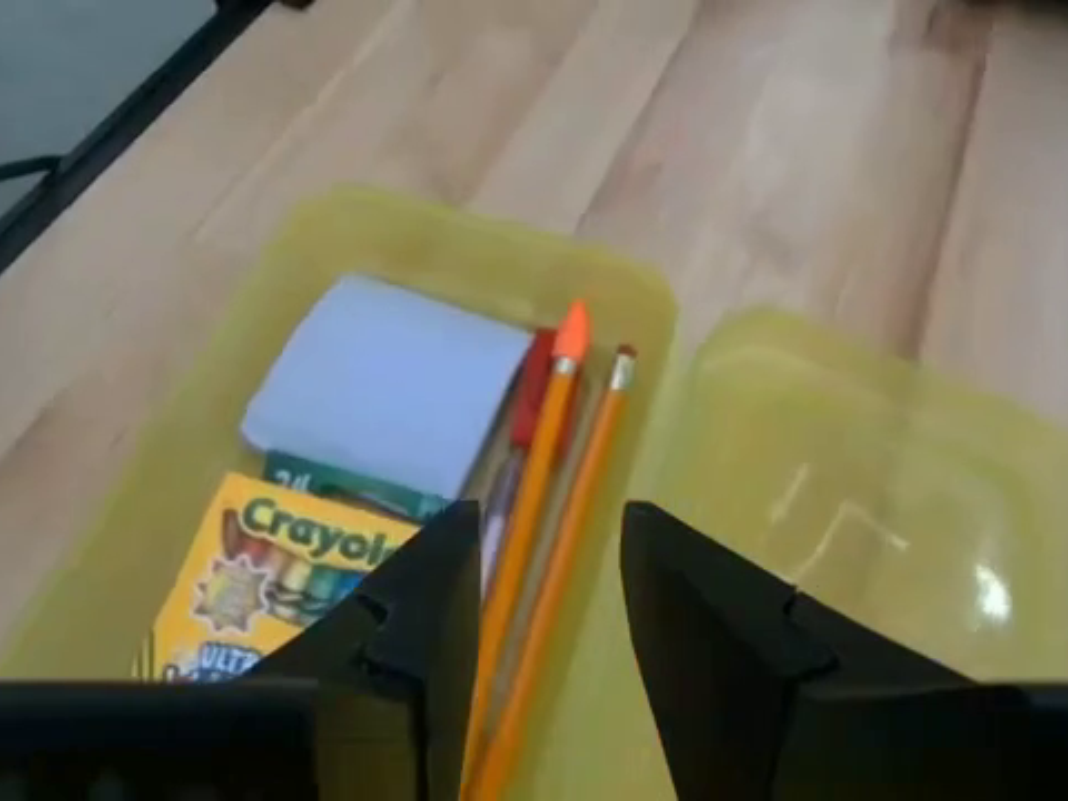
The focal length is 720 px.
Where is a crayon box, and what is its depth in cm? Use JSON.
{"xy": [285, 548], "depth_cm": 19.8}
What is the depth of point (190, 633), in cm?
18.9
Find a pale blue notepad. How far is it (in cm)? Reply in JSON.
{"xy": [374, 401], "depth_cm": 23.8}
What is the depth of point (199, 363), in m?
0.261
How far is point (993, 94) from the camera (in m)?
0.331
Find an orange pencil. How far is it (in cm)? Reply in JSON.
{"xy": [492, 770], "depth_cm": 19.4}
